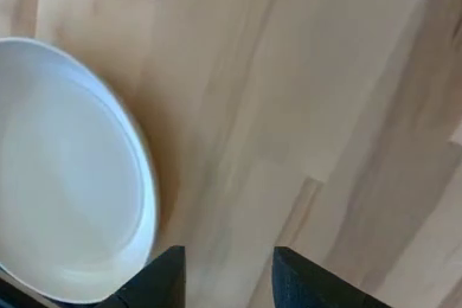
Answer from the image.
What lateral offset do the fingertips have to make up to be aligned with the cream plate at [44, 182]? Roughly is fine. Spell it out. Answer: Left by fourteen centimetres.
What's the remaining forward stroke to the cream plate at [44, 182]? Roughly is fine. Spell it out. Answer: Twenty centimetres.
